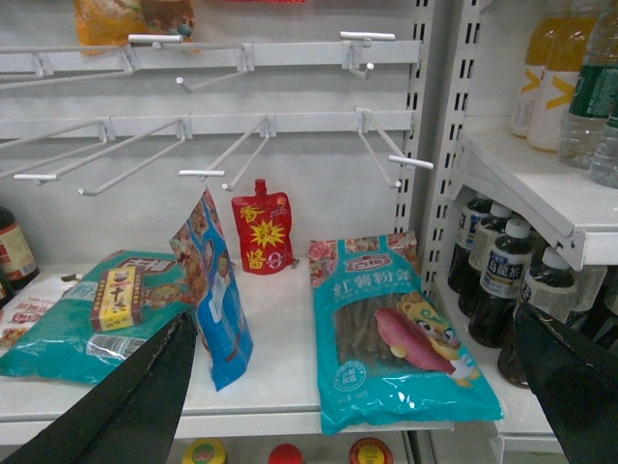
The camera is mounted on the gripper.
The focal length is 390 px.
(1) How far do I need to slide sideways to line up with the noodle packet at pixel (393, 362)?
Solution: My estimate is 86 millimetres to the right.
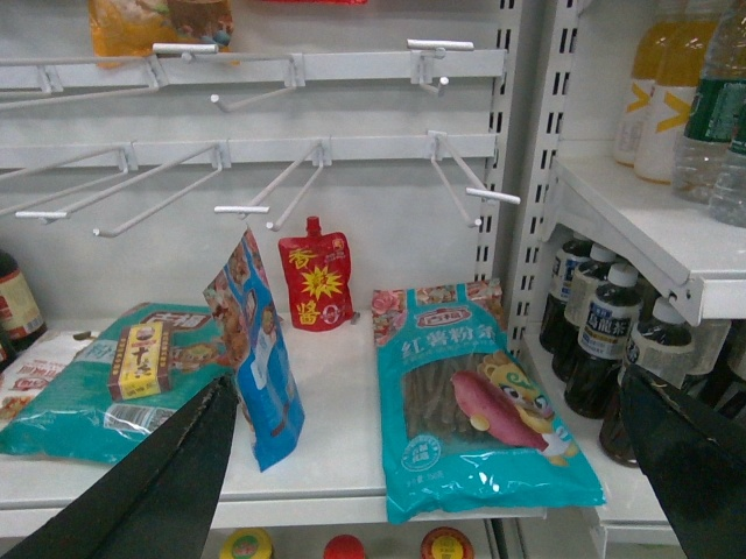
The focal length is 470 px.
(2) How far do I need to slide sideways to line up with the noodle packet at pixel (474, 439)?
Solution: My estimate is 86 millimetres to the right.
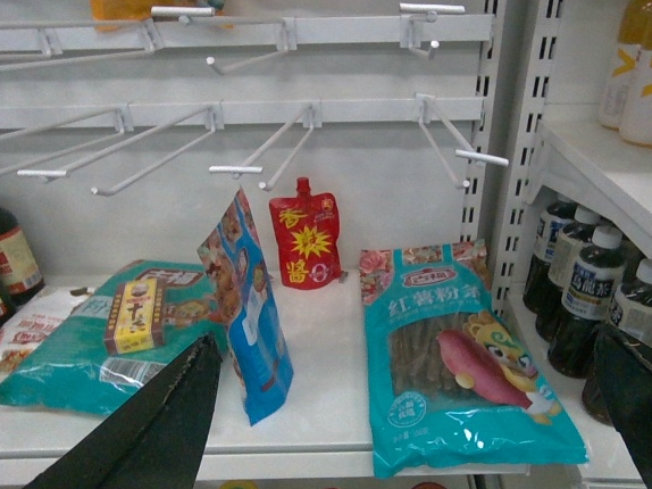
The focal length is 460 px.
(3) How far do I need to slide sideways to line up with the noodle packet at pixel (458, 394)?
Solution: My estimate is 92 millimetres to the right.
